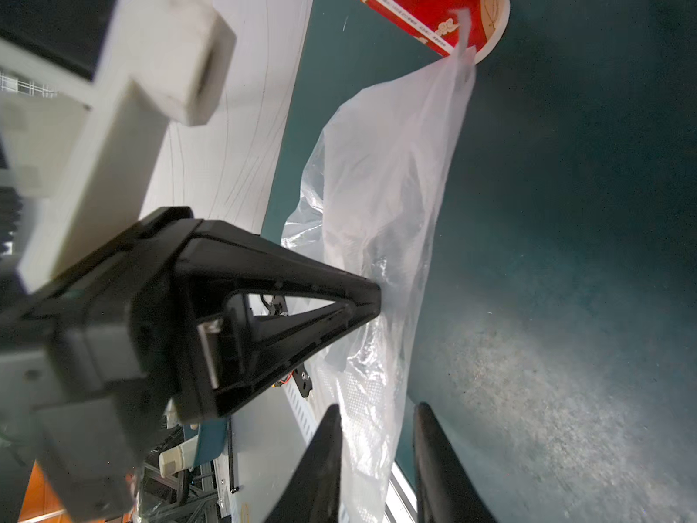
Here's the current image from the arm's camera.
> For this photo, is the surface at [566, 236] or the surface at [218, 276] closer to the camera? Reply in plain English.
Looks like the surface at [218, 276].
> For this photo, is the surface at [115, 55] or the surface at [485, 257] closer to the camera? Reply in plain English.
Looks like the surface at [115, 55].
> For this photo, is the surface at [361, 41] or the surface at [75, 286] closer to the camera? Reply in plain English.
Looks like the surface at [75, 286].
